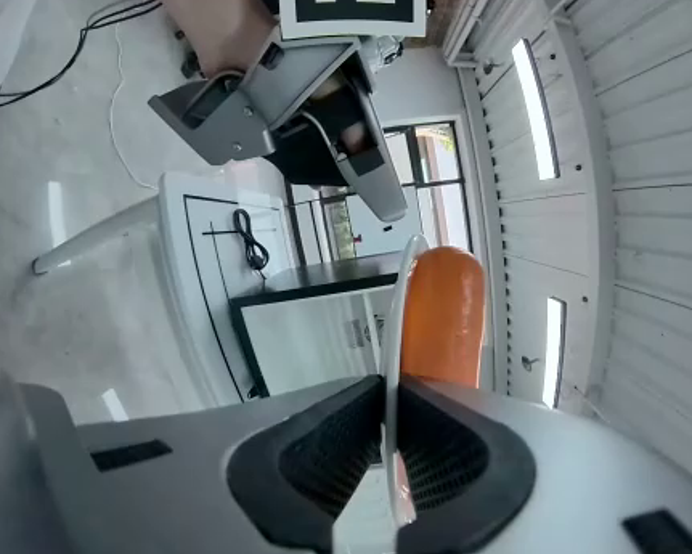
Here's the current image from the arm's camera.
The spot at (288, 249) sits deeper in the scene than the carrot at (442, 317), by 80 centimeters.
The spot at (411, 52) sits deeper in the scene than the spot at (543, 273), by 49 centimeters.
The spot at (445, 180) sits deeper in the scene than the spot at (222, 285), by 254 centimeters.
The camera's distance to the spot at (339, 101) comes out to 12 centimeters.
The picture puts the spot at (596, 273) at a depth of 119 centimeters.
The straight-line distance between the spot at (596, 273) and the carrot at (442, 317) is 204 centimeters.
